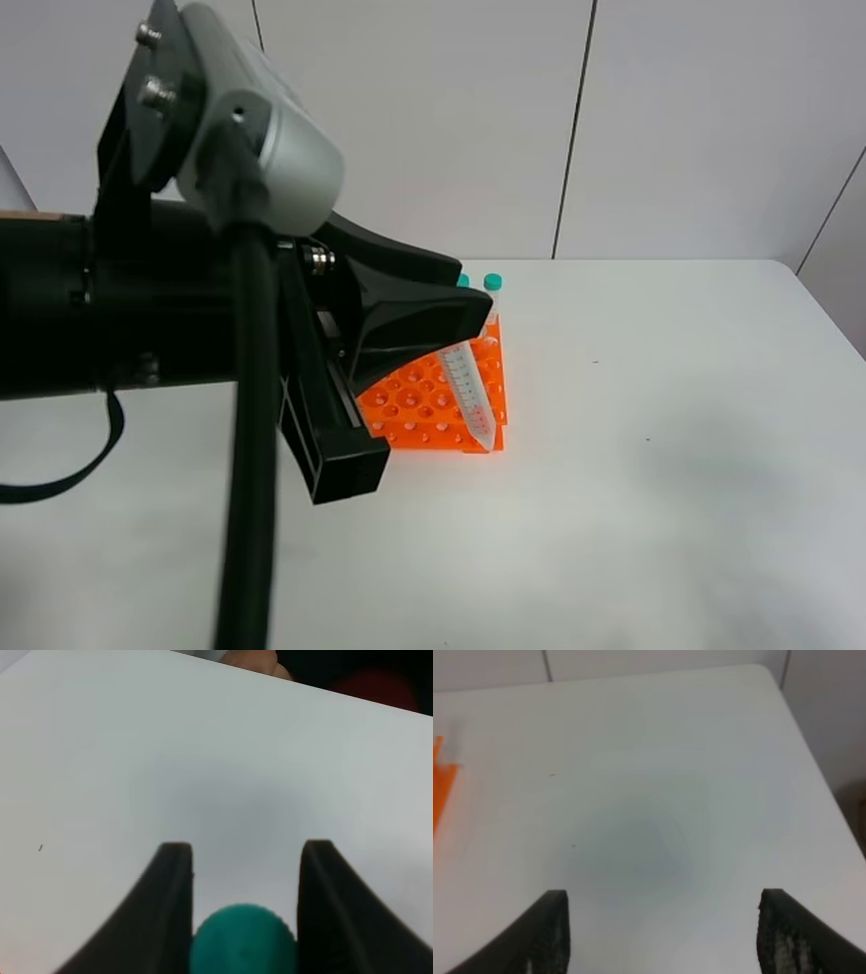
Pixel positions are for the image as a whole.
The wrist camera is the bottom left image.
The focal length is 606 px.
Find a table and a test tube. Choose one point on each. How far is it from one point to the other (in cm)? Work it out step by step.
Table: pixel (206, 765), depth ≈ 62.3 cm
Test tube: pixel (243, 943), depth ≈ 11.4 cm
Offset across the image ≈ 2.8 cm
Depth offset = 62.3 - 11.4 = 50.9 cm
Straight-line distance = sqrt(offset across the image^2 + depth offset^2) = sqrt(2.8^2 + 50.9^2) = 51.0 cm
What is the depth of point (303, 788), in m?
0.598
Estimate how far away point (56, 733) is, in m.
0.660
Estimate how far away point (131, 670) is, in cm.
75.5
